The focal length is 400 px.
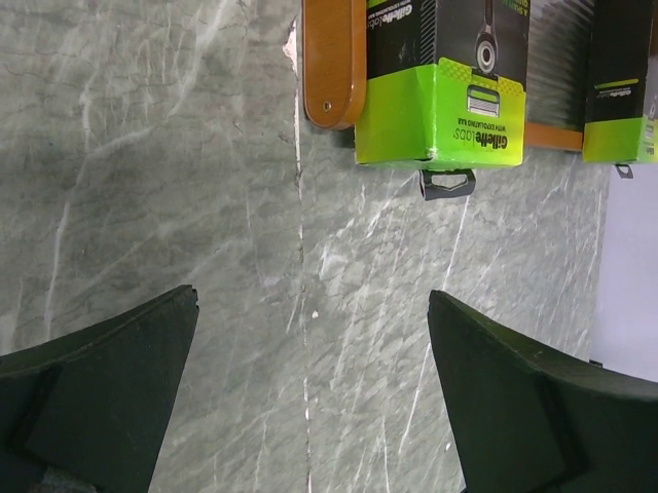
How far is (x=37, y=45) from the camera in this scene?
153 millimetres

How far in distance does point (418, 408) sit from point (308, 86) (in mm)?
283

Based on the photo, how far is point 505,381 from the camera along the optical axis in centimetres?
8.4

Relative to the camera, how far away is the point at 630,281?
2.153 ft

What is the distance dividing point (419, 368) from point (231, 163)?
0.242 metres

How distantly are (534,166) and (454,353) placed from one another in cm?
39.6

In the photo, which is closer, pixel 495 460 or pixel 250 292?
pixel 495 460

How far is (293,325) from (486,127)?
0.534 ft

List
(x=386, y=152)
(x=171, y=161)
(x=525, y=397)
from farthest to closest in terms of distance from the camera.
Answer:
(x=386, y=152) > (x=171, y=161) > (x=525, y=397)

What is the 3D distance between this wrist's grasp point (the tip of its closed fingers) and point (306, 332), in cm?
11.8

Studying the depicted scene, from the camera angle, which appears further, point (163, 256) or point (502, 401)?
point (163, 256)

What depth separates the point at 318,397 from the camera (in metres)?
0.276

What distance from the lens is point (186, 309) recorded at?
0.138 m

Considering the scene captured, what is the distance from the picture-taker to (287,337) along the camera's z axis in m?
0.252

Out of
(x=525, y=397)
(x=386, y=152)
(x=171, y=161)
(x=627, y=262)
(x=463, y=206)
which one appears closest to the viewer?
(x=525, y=397)

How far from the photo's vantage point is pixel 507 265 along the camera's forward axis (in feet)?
1.414

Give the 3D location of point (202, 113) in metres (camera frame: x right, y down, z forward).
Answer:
(-0.062, -0.067, 0.198)

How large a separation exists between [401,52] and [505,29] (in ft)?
0.243

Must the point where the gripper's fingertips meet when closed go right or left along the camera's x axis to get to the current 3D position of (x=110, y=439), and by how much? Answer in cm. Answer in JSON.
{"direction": "left", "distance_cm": 4.4}

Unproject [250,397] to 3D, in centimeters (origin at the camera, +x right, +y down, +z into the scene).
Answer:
(-4.6, 8.9, 24.0)

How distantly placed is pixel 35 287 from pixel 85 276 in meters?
0.018

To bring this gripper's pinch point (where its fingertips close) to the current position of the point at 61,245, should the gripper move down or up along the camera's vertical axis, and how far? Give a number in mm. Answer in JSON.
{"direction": "up", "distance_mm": 19}

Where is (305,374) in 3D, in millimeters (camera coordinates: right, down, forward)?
(-14, 83, 266)

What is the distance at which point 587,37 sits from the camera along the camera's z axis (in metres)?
0.446

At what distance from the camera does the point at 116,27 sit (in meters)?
0.169

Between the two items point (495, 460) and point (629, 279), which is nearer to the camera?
point (495, 460)

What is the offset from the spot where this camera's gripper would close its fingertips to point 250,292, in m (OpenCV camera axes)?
(-0.038, 0.007, 0.081)
